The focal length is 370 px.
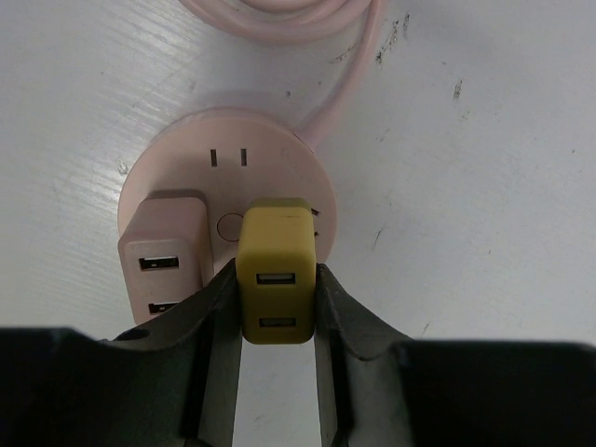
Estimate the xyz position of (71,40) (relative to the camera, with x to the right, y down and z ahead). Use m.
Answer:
(-0.094, -0.078, 0.151)

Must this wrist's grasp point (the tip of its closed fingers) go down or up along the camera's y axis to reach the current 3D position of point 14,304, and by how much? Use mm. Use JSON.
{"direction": "down", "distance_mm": 24}

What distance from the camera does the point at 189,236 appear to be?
127 mm

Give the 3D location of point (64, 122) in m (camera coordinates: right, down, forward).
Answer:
(-0.105, -0.047, 0.163)

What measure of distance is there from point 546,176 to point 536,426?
0.229 m

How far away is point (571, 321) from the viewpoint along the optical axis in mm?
272

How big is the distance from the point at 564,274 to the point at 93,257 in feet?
0.987

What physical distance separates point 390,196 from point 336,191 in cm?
3.2

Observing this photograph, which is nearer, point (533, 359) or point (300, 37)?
point (533, 359)

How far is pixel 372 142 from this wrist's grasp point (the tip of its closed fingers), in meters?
0.086

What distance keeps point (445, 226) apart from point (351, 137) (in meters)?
0.083

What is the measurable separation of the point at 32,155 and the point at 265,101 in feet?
0.363

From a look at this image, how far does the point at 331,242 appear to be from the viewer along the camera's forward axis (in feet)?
0.567

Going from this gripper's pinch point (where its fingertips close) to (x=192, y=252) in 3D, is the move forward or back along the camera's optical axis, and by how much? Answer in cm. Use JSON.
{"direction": "back", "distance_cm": 2.2}

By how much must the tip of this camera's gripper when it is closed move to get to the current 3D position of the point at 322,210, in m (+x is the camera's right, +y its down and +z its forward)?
(0.018, -0.024, 0.015)

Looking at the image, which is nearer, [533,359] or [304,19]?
[533,359]

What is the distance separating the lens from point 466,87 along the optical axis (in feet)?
0.611

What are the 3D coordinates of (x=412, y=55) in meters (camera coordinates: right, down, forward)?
(0.056, -0.083, 0.176)

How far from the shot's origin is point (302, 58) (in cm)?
16.8

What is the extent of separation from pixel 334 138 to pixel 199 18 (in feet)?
0.268

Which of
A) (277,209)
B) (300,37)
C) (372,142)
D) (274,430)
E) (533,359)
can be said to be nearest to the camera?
(533,359)

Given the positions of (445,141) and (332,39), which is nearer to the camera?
(332,39)

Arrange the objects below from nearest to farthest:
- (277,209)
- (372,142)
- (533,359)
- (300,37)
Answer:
1. (533,359)
2. (277,209)
3. (300,37)
4. (372,142)

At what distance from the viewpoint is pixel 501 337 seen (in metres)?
0.267

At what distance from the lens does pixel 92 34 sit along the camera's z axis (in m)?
0.151

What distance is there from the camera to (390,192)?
0.203 m

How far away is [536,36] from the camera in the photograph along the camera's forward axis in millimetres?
182
